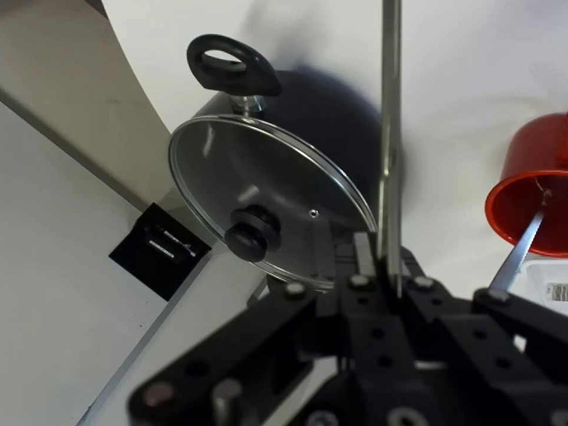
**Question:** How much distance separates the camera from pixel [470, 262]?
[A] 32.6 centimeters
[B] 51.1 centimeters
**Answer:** [B]

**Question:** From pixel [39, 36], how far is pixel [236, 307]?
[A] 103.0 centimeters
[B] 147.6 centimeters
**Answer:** [A]

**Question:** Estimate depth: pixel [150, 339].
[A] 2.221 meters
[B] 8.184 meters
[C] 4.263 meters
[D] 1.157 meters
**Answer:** [D]

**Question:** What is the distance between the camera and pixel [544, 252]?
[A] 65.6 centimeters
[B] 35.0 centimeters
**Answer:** [B]

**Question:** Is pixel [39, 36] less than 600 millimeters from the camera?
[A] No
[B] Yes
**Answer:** [A]

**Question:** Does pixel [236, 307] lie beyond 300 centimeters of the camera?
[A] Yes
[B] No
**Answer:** [B]

